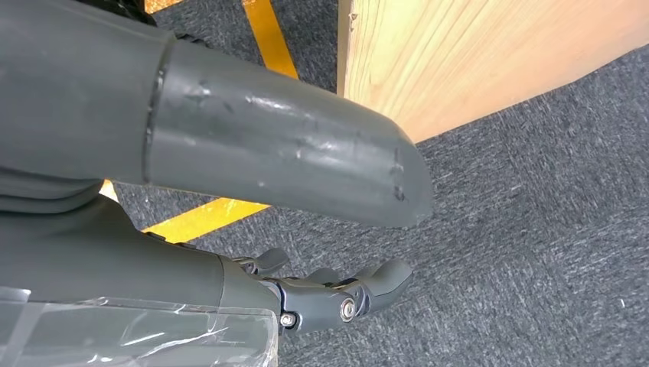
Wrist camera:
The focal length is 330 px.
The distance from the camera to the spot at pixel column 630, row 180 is 30 in.
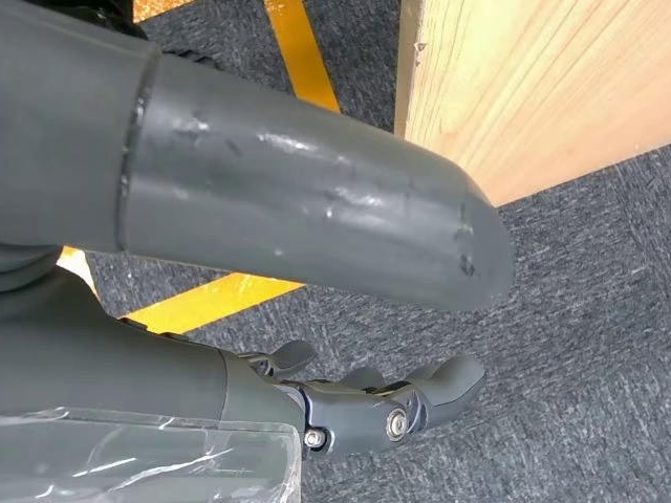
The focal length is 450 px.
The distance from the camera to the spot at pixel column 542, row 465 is 27 in.
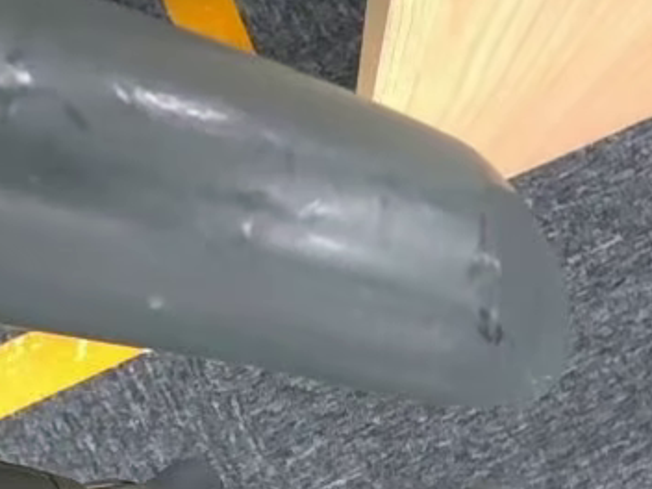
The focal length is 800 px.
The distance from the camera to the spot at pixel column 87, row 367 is 28 in.
